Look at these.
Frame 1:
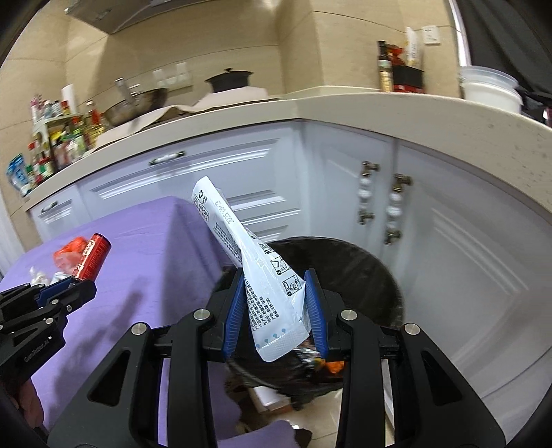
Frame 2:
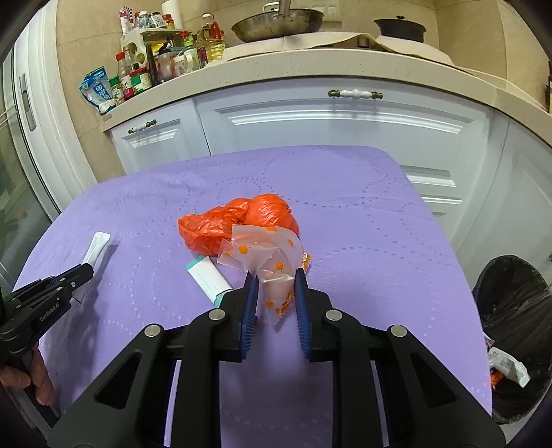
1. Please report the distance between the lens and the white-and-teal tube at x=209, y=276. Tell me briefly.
About 6.3 in.
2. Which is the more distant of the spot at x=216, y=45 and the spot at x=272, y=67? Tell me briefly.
The spot at x=216, y=45.
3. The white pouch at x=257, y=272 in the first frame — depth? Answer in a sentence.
The camera is 4.4 in from the white pouch at x=257, y=272 in the first frame.
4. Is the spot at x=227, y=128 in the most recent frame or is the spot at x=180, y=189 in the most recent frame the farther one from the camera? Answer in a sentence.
The spot at x=227, y=128 in the most recent frame is farther.
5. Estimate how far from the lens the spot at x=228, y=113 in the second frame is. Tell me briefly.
Around 18.7 in.
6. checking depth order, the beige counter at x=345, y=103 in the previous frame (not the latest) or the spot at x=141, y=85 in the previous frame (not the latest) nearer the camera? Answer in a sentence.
That would be the beige counter at x=345, y=103 in the previous frame (not the latest).
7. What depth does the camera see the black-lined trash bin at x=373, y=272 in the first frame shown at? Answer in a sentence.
The camera is 12.3 in from the black-lined trash bin at x=373, y=272 in the first frame shown.
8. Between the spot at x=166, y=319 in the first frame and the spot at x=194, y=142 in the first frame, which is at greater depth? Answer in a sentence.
The spot at x=194, y=142 in the first frame sits farther back.
